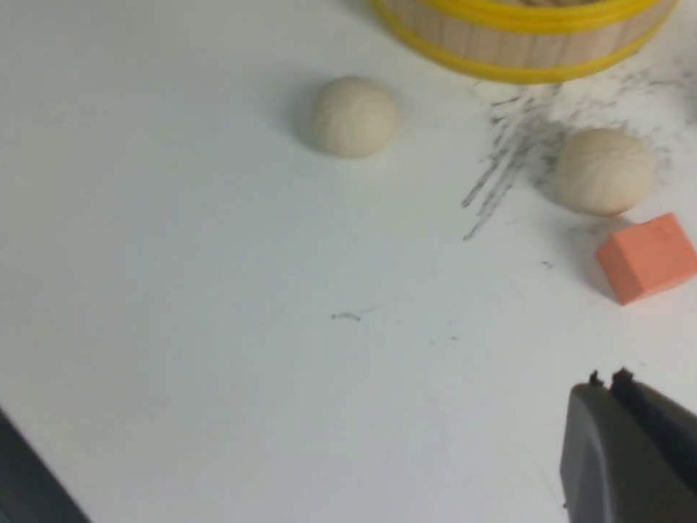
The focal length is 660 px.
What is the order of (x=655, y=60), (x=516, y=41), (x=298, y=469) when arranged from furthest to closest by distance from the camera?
1. (x=655, y=60)
2. (x=516, y=41)
3. (x=298, y=469)

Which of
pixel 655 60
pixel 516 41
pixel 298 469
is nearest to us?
pixel 298 469

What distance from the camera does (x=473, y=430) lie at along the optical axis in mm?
357

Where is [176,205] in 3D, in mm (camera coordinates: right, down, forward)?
(-107, -35, 410)

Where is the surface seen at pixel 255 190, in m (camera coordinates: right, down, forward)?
(-0.058, -0.044, 0.410)

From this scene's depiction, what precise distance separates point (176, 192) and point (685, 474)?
36.8 cm

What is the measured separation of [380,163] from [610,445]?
33.2 cm

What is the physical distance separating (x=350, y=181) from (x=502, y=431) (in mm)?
172

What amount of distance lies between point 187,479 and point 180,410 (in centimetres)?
3.8

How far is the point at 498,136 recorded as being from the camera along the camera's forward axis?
412mm

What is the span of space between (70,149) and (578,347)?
335 millimetres

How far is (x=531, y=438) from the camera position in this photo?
13.93 inches

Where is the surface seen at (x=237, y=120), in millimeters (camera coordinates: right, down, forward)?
(-72, -91, 427)

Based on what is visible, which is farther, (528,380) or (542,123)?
(542,123)

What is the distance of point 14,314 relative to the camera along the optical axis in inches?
15.54

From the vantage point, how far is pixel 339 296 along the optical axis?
1.263 ft

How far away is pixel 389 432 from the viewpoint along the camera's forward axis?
35.9 cm

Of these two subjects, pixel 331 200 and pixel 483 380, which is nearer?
pixel 483 380

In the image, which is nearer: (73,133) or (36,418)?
(36,418)

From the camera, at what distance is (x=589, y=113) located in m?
0.413

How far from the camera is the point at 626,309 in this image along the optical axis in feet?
1.219

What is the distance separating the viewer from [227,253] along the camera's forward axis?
0.398 metres

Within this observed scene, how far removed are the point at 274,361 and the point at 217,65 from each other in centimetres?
20.4
